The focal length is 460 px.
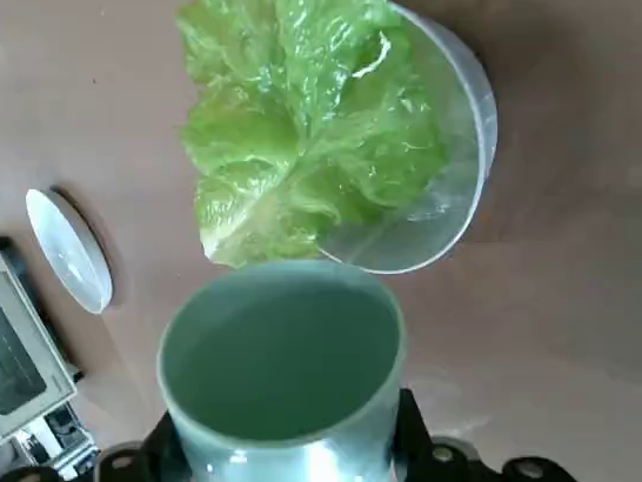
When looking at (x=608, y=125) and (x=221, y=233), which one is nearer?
(x=608, y=125)

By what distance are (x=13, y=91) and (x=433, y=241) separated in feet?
1.856

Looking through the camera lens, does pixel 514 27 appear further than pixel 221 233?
No

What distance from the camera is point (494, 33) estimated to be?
0.603 feet

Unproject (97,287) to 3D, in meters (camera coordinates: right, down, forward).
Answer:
(-0.303, 0.063, 0.616)

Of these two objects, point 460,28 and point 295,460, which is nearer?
point 295,460

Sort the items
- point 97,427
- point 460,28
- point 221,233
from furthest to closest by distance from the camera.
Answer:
point 97,427 → point 221,233 → point 460,28

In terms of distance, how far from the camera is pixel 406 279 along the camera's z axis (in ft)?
0.885

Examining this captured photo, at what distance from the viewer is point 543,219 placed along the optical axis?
203 mm

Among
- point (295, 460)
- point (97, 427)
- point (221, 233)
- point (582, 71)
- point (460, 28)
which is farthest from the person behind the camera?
point (97, 427)

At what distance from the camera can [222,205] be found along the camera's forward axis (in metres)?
0.236

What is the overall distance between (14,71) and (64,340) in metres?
0.621

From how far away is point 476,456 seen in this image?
0.109 meters

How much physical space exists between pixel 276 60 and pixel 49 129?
0.441 metres

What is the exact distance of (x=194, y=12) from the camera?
0.637ft

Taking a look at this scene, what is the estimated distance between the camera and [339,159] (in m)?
0.205

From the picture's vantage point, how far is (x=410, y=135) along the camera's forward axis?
181 mm

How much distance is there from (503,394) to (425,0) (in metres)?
0.212

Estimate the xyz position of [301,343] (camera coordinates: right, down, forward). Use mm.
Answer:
(-6, 33, 147)

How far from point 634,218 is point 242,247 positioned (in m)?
0.184

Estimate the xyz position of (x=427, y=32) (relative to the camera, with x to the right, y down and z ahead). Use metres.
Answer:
(0.036, -0.071, 0.154)

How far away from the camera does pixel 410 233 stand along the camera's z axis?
20.5cm

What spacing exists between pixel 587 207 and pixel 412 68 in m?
0.095
